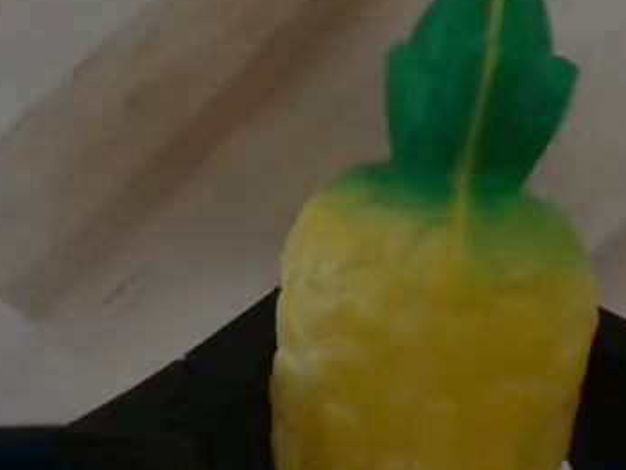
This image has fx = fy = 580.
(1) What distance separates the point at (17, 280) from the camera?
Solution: approx. 0.12 m
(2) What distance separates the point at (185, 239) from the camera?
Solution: approx. 0.12 m
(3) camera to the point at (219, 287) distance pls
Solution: approx. 0.12 m
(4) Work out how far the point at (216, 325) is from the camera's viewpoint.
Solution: approx. 0.12 m
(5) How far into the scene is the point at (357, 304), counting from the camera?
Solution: approx. 0.07 m
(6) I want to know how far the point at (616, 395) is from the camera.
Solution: approx. 0.07 m
